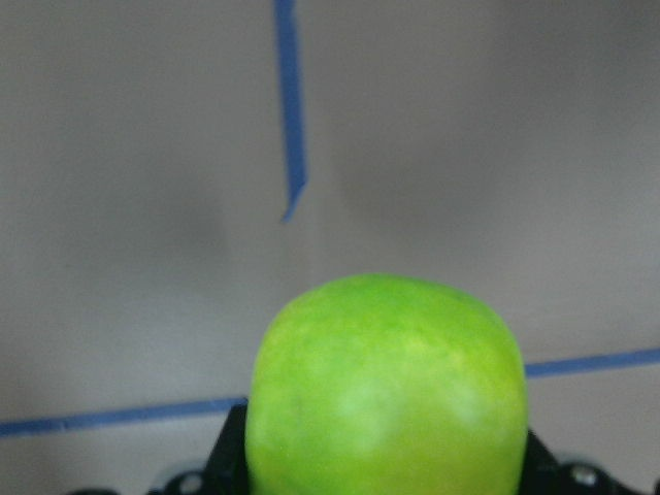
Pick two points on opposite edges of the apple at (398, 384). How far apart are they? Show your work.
True size ≈ 7.5 cm
Endpoints: (252, 384), (525, 384)
Size in pixels = 525 - 252 = 273 px
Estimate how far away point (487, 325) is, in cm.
13.5
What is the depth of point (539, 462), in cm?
11.3
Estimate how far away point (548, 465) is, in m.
0.113
